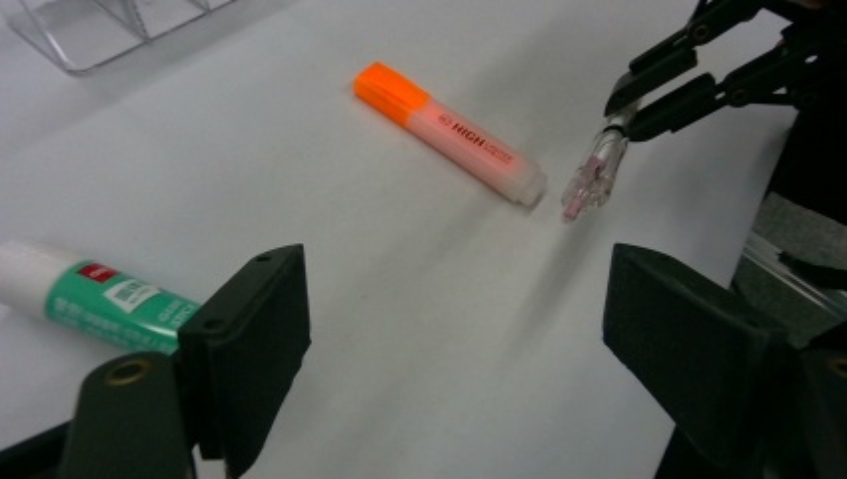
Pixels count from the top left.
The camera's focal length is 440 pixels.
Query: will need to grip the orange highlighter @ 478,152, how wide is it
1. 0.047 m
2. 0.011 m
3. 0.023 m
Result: 3
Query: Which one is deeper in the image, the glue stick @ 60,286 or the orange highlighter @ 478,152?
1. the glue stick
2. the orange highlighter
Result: 2
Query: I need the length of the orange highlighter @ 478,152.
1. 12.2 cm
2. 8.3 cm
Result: 1
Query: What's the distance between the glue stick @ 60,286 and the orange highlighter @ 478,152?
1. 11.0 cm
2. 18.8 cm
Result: 2
